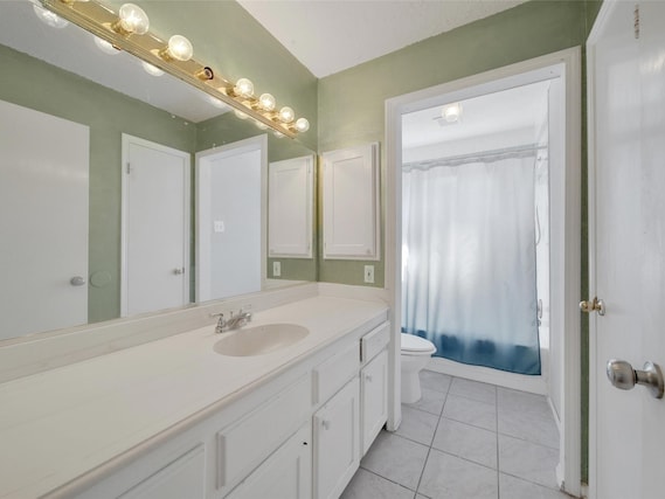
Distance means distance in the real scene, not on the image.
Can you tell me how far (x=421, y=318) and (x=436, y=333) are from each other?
0.19 m

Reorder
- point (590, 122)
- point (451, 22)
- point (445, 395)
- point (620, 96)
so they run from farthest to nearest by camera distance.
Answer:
point (445, 395) → point (451, 22) → point (590, 122) → point (620, 96)

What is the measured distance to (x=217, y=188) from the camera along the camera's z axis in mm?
1317

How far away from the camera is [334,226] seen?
184 cm

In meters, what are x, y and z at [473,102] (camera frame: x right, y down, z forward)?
(1.05, -1.10, 1.95)

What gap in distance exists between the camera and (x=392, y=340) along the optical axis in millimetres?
1627

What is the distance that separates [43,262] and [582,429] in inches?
84.8

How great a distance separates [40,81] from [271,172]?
101cm

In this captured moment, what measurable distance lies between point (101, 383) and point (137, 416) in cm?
23

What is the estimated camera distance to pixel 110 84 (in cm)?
91

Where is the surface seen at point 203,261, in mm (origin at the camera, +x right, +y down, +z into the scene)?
(-592, 53, 1226)

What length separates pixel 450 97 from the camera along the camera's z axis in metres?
1.51

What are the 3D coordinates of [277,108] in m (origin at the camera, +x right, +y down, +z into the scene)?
(-0.33, -0.86, 1.62)

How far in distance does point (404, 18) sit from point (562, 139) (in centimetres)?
103

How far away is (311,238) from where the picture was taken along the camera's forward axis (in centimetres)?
185

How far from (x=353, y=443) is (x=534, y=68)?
1970 millimetres

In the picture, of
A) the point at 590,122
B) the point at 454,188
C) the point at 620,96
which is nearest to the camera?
the point at 620,96

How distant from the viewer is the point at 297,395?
86 centimetres

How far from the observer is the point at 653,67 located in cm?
60

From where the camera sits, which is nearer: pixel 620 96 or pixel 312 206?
pixel 620 96

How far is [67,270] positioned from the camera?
32.0 inches

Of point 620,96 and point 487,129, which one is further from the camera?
point 487,129

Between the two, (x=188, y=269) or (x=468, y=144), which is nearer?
(x=188, y=269)
